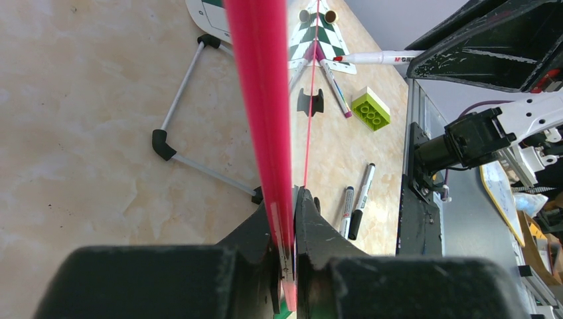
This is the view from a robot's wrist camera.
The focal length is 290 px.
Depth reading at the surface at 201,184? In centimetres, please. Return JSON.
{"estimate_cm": 24.0}

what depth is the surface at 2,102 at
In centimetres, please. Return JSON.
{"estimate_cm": 17.4}

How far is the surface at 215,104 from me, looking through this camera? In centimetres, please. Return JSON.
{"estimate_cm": 28.4}

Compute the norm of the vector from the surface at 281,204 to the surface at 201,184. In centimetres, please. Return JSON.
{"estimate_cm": 18.1}

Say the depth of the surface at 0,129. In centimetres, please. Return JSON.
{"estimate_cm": 16.9}

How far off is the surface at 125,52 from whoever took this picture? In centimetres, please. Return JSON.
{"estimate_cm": 24.1}

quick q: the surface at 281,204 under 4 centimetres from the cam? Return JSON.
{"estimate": false}

